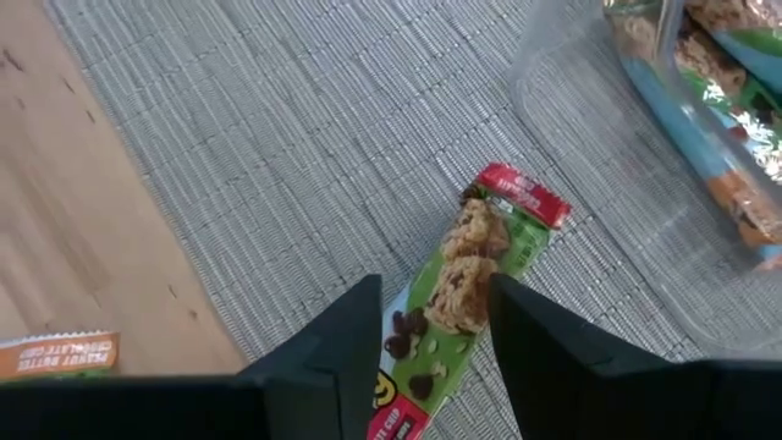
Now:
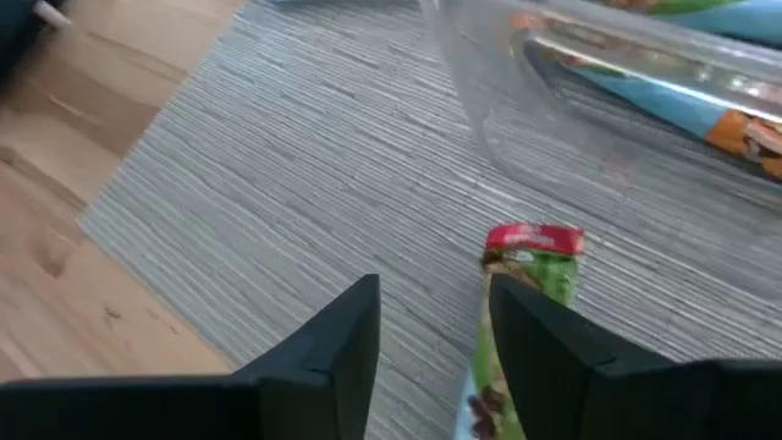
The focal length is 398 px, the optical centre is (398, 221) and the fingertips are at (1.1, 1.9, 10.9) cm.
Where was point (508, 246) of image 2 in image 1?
[496, 190]
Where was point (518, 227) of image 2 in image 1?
[513, 177]
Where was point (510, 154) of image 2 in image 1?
[532, 107]
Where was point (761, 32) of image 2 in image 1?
out of view
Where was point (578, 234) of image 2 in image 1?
[564, 210]
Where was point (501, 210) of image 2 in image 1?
[499, 155]
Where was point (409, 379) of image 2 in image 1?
[338, 276]
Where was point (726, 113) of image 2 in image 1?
[727, 172]
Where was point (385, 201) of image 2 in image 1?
[391, 92]
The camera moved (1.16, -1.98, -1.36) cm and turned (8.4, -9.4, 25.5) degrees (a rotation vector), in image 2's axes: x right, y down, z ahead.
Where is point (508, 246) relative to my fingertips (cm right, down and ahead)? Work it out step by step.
In image 1: (496, 190)
Lens distortion: small
With the camera's turn undone = (496, 190) rotated by (-8.4, 9.4, -25.5) degrees = (554, 191)
Disparity in y = 191 − 246 = -55 px
Pixels from centre = 191 − 221 = -30 px
Depth = (focal length × move down − pixels from centre × move ahead) ÷ disparity = (398 × (-1.98) − (-30) × (-1.36)) ÷ (-55) = (-788.04 − 40.8) ÷ (-55) = -828.84 ÷ (-55) = 15.1 cm
Right of the camera = (x − centre x) × depth ÷ focal length = (508 − 398) × 15.1 ÷ 398 = 4.2 cm
Down from the camera = (y − centre y) × depth ÷ focal length = (246 − 221) × 15.1 ÷ 398 = 0.9 cm
Offset = (right, down, depth) − fingertips = (4.2, 0.9, 15.1) − (1.1, 1.9, 10.9) = (3.1, -1.0, 4.2) cm
Would the fingertips close on that exact spot? no
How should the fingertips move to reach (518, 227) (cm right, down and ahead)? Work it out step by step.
In image 1: (513, 177)
Lens distortion: small
With the camera's turn undone = (513, 177) rotated by (-8.4, 9.4, -25.5) degrees = (564, 171)
Disparity in y = 171 − 227 = -56 px
Pixels from centre = 171 − 221 = -50 px
Depth = (focal length × move down − pixels from centre × move ahead) ÷ disparity = (398 × (-1.98) − (-50) × (-1.36)) ÷ (-56) = (-788.04 − 68) ÷ (-56) = -856.04 ÷ (-56) = 15.3 cm
Right of the camera = (x − centre x) × depth ÷ focal length = (518 − 398) × 15.3 ÷ 398 = 4.6 cm
Down from the camera = (y − centre y) × depth ÷ focal length = (227 − 221) × 15.3 ÷ 398 = 0.2 cm
Offset = (right, down, depth) − fingertips = (4.6, 0.2, 15.3) − (1.1, 1.9, 10.9) = (3.5, -1.7, 4.4) cm
Would the fingertips close on that exact spot? no
